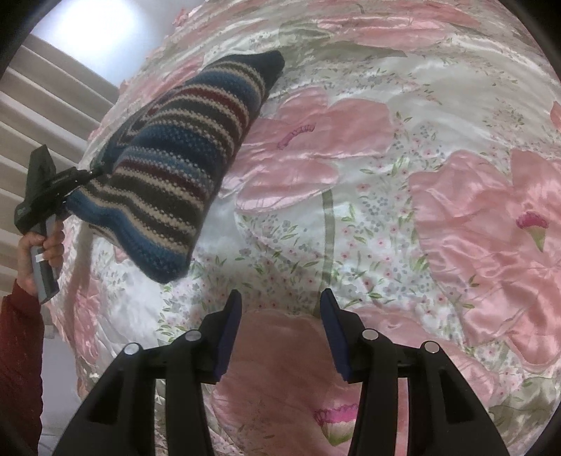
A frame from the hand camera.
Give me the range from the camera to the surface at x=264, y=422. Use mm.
119

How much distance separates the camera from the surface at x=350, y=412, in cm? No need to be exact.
10

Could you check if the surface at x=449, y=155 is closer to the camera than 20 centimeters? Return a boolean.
True

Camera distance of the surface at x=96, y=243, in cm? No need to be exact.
27

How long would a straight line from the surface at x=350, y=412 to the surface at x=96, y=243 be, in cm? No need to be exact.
41

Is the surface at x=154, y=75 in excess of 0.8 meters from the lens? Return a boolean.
False

